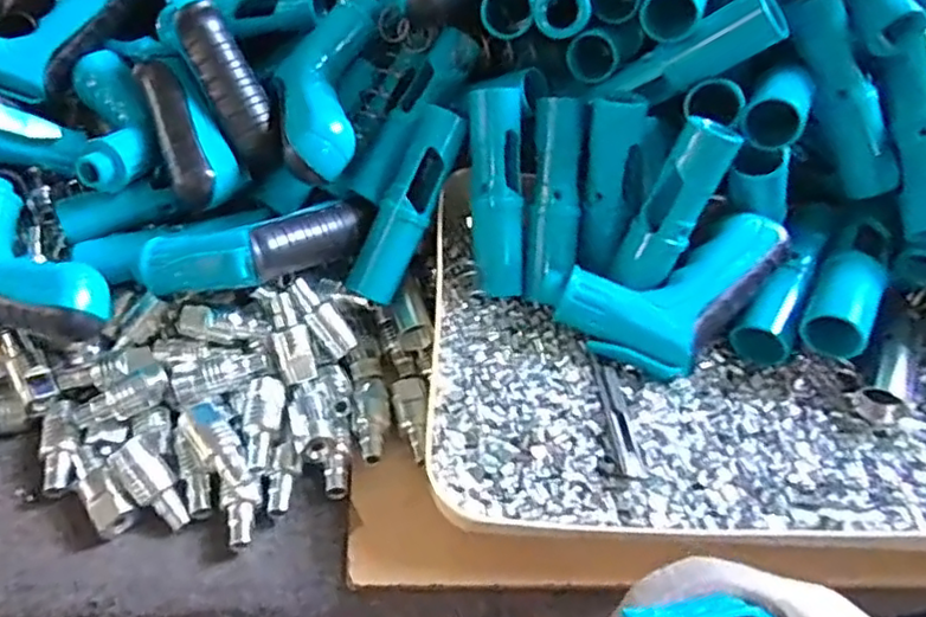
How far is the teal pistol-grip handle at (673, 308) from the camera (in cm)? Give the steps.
Edge pixels: (749, 213), (626, 364)
Physical size: about 10.8 cm
Size in the image = sqrt((749 - 626)^2 + (364 - 213)^2) = 195 px
Focal length: about 710 px
Distance from the camera = focal length * physical size / size in the image = 710 * 10.8 / 195 = 39.3 cm
